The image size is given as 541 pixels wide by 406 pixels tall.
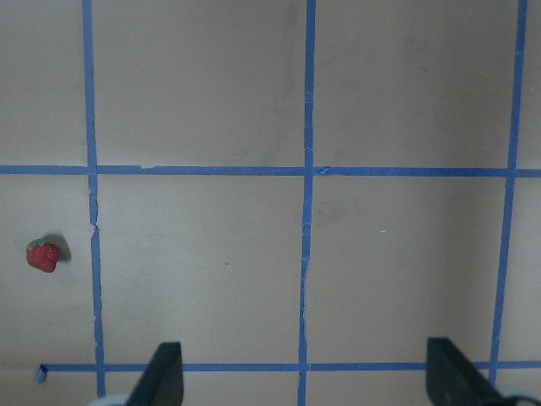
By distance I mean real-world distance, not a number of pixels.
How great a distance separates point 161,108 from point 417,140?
0.289 m

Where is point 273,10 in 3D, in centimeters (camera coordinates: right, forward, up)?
(0.3, 43.4, 20.7)

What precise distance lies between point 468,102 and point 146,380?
453 millimetres

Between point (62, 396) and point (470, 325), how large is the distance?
50.0 cm

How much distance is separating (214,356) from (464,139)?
38.6cm

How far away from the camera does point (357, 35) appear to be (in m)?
0.439

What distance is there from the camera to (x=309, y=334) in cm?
48.1

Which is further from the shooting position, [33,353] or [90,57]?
[33,353]

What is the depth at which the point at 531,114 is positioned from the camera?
0.454 meters

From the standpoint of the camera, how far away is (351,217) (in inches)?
18.28

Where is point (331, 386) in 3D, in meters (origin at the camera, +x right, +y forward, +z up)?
(0.075, 0.490, -0.225)

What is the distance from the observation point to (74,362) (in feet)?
1.565

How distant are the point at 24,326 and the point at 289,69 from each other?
42.6cm

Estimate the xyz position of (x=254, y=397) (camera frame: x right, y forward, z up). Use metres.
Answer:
(-0.019, 0.489, -0.238)

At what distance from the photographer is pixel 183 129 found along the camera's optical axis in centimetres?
44.7

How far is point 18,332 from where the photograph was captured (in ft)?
1.544

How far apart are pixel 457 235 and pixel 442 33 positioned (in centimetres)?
22.9

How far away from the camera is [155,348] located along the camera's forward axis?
0.478m

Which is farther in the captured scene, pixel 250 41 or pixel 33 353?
pixel 33 353

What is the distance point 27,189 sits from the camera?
1.476 feet

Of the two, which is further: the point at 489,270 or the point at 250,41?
the point at 489,270
